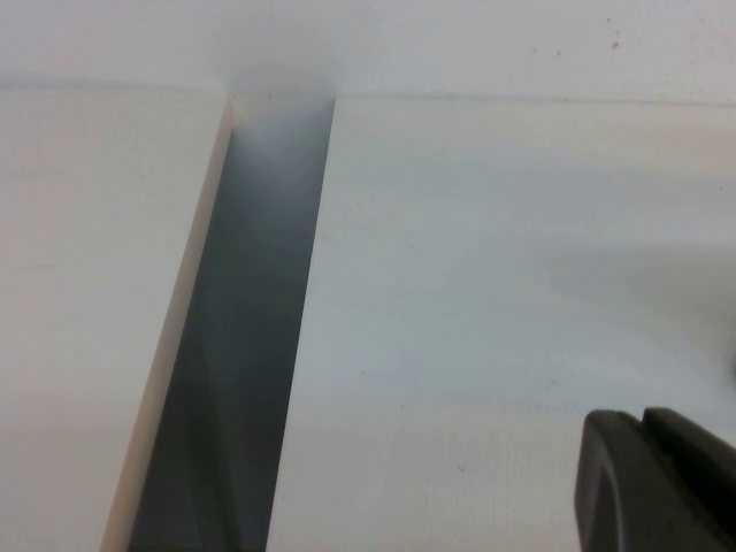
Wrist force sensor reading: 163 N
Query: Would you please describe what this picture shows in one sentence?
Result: Two pale, flat surfaces sit side by side with a dark gap between them, in front of a white background, with part of a dark gripper in the lower right corner.
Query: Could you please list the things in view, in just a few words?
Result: Pale flat surfaces, dark gap, dark gripper
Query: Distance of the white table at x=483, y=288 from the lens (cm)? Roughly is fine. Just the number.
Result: 39
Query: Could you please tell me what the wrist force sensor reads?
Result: The wrist force sensor reads 163 N.
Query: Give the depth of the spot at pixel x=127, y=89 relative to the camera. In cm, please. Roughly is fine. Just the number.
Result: 59
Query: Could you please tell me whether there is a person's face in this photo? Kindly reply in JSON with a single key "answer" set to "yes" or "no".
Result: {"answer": "no"}
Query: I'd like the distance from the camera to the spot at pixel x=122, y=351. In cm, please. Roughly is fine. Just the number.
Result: 35
